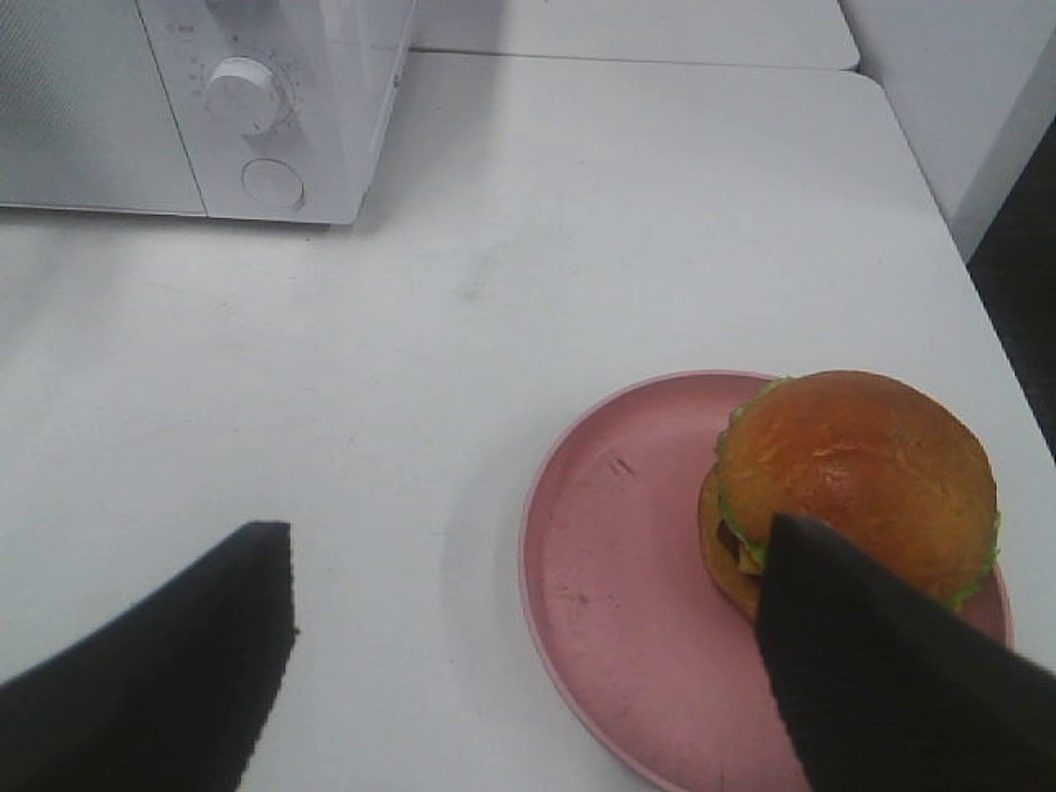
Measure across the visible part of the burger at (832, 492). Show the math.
Real size ≈ 11.7 cm
Endpoints: (699, 498), (996, 486)
Apparent size = √((996 − 699)² + (498 − 486)²) = 297 px
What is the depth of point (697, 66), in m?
0.685
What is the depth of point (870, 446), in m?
0.288
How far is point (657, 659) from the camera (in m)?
0.346
